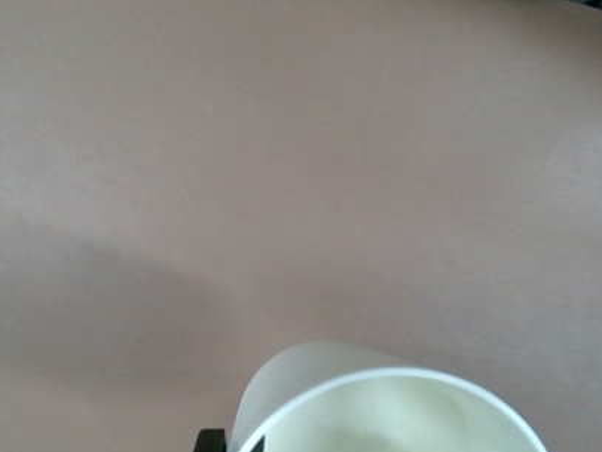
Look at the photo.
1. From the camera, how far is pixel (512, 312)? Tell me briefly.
Roughly 31.4 centimetres from the viewpoint.
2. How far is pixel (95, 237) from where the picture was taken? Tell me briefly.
Estimated at 29.0 centimetres.
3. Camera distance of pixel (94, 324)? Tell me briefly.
Estimated at 28.7 centimetres.
